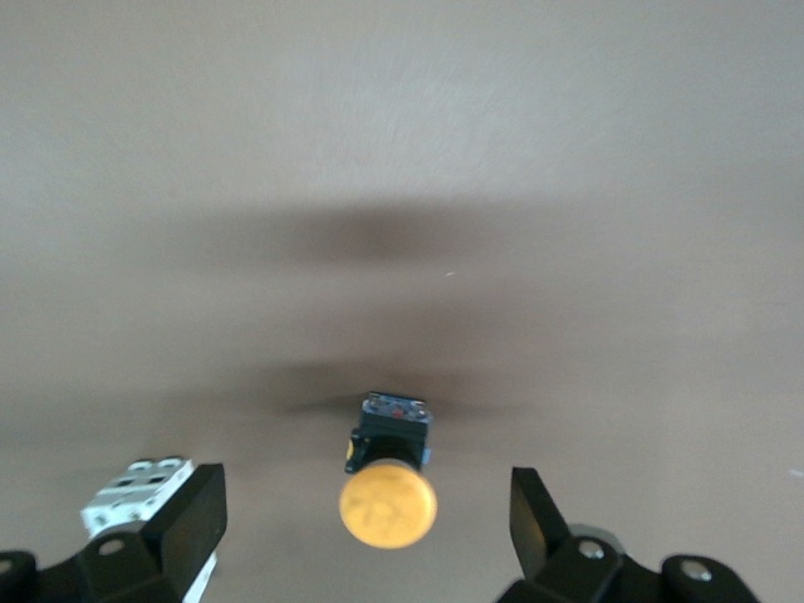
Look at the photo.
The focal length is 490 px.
- the yellow button at (x=390, y=505) horizontal offset from tool tip: right by 0.2 inches
- Own-frame vertical TCP shift toward the yellow button at (x=390, y=505): down
- measured depth of the yellow button at (x=390, y=505): 7.7 inches
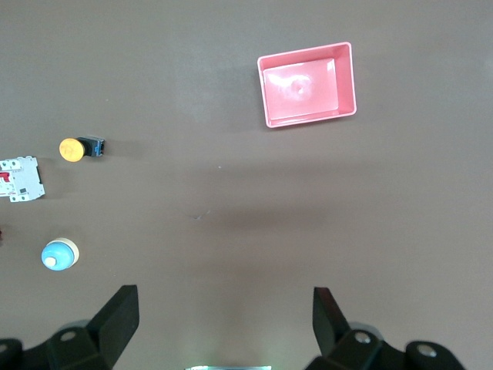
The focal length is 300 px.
- the yellow button horizontal offset from tool tip: left by 10.7 inches
- Own-frame vertical TCP shift toward the yellow button: up
- measured depth of the yellow button: 18.9 inches
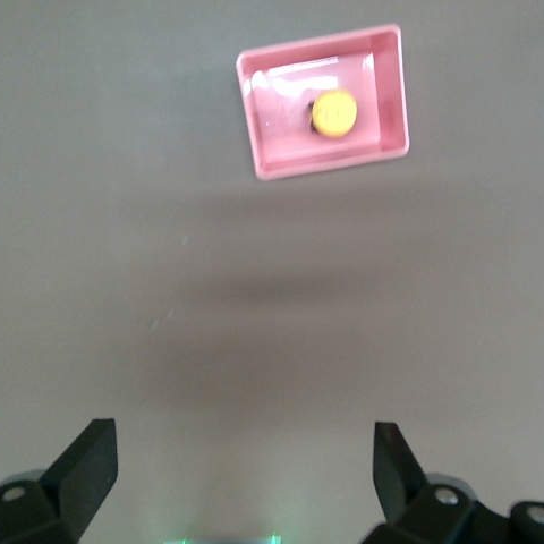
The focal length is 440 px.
- the pink rectangular bin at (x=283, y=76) horizontal offset from tool tip: right by 0.8 inches
- Own-frame vertical TCP shift toward the pink rectangular bin: up
- measured depth of the pink rectangular bin: 17.6 inches
